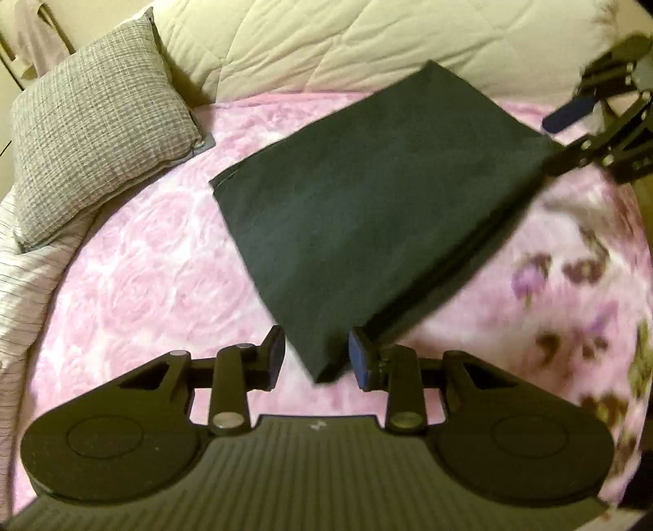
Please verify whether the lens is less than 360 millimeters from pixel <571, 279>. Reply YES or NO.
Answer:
YES
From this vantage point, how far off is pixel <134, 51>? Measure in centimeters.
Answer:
Approximately 37.9 centimeters.
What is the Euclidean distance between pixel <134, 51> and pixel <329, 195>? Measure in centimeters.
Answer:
I'd say 48.1 centimeters.
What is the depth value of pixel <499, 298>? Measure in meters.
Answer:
Looks like 0.222 meters.
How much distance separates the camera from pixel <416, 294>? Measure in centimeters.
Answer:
It's roughly 22.5 centimeters from the lens.
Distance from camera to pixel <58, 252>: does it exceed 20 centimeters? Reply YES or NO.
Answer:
YES
